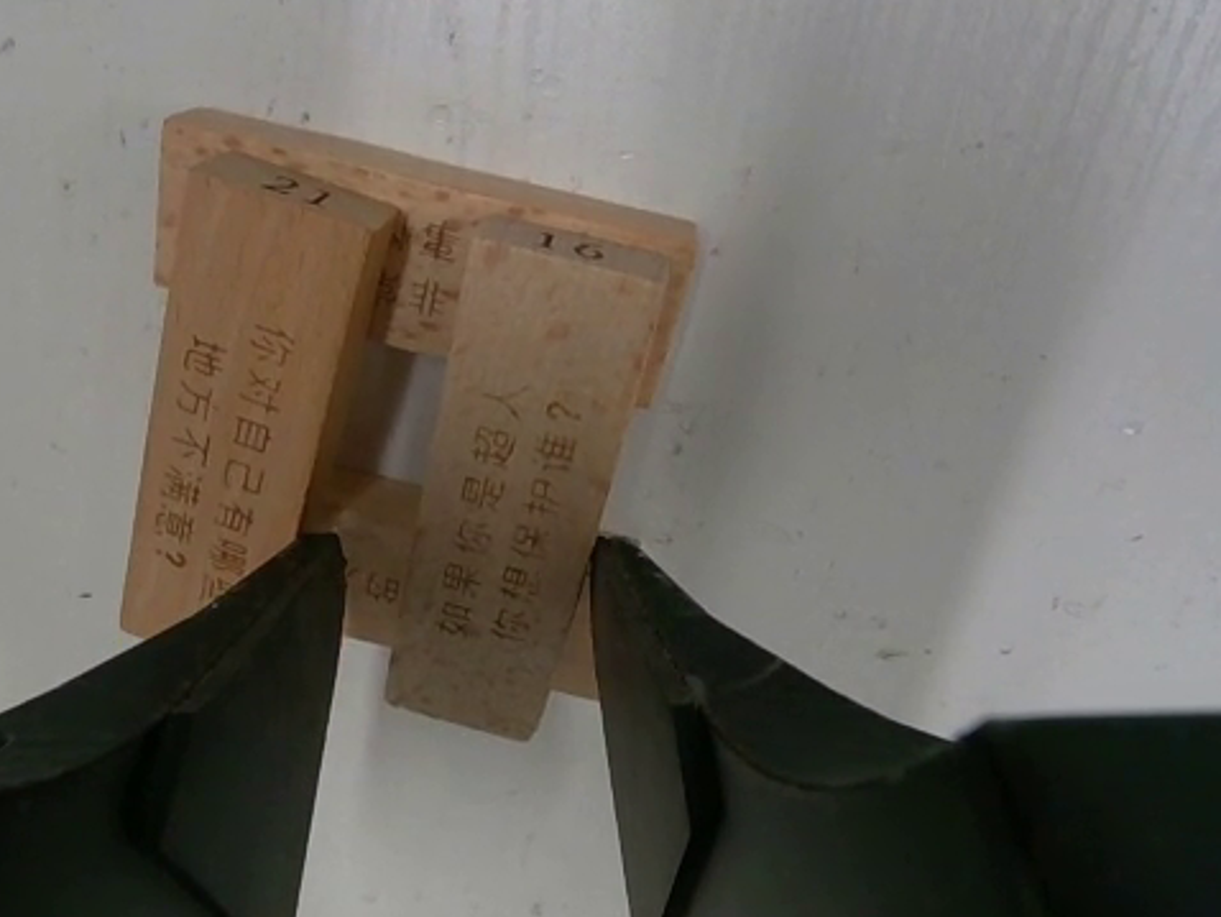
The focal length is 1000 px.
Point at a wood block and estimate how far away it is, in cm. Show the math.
Position in the image: (282, 249)
Edge pixels: (156, 386), (338, 436)
Apparent span = √((338 − 156)² + (436 − 386)²) = 189 px
Physical span ≈ 2.5 cm
Distance from the camera = focal length × physical span ÷ apparent span = 1000 × 2.5 ÷ 189 = 13.2 cm
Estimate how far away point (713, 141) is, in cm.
13.7
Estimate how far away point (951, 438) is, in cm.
15.0
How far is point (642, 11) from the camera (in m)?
0.132
